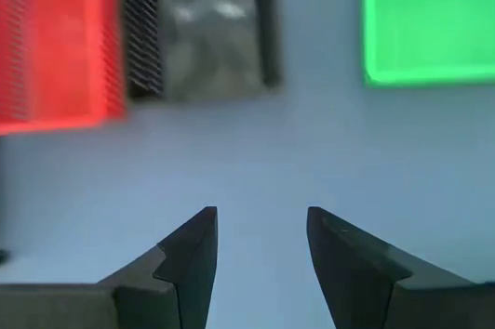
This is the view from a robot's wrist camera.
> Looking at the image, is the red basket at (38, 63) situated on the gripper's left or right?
left
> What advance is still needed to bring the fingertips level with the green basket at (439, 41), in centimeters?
16.1
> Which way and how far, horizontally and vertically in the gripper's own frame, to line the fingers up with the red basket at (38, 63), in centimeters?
left by 18.9; up by 5.4
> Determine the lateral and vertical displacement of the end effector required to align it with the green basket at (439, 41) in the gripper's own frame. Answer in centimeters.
right by 15.2; up by 7.1
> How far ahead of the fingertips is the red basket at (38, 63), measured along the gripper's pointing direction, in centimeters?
19.2
